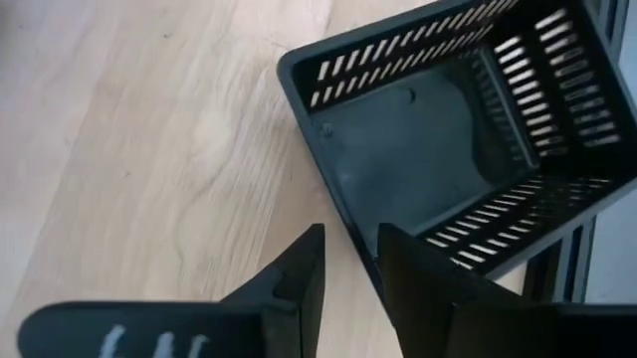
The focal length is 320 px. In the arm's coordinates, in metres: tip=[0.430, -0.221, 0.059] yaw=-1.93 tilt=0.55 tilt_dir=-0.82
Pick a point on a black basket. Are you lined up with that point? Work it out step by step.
Black basket: at (461, 102)
Where the gripper would land: (309, 231)
Gap right in the picture ≈ 0.087 m
Gap up in the picture ≈ 0.072 m
Picture right, in the arm's axes = (cos(yaw), sin(yaw)) = (cos(-1.93), sin(-1.93)) = (-0.352, -0.936)
Picture up, in the arm's axes = (-sin(yaw), cos(yaw)) = (0.936, -0.352)
Move = gap right × picture right + gap up × picture up = 0.087 × (-0.352, -0.936) + 0.072 × (0.936, -0.352) = (0.037, -0.107) m
Target = tip + move = (0.430, -0.221) + (0.037, -0.107) = (0.467, -0.328) m
Distance to move = √(0.037² + (-0.107)²) = 0.113 m
Lined up (within 0.02 m)? 0.113 ≥ 0.02, so no
